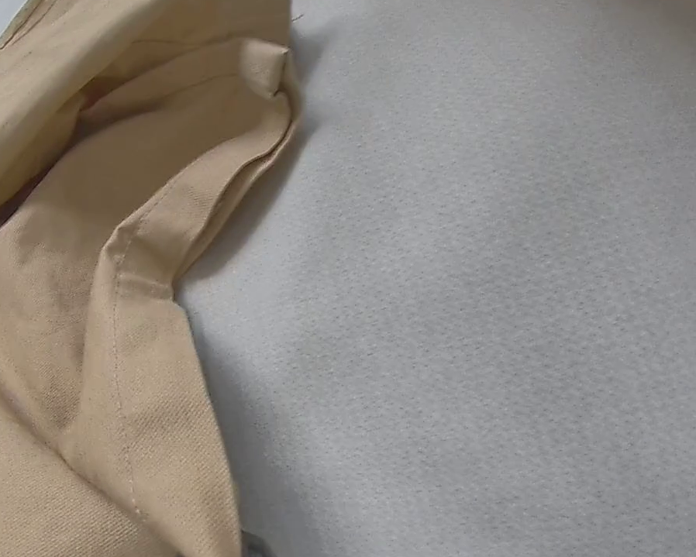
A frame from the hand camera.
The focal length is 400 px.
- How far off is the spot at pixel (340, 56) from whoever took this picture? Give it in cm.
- 12.3 centimetres
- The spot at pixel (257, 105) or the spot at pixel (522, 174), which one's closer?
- The spot at pixel (522, 174)
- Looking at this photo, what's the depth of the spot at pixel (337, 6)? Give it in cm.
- 12.8 centimetres
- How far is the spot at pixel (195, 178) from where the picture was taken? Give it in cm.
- 11.4 centimetres
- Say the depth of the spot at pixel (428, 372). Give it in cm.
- 9.6 centimetres
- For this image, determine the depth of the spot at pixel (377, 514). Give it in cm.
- 9.1 centimetres
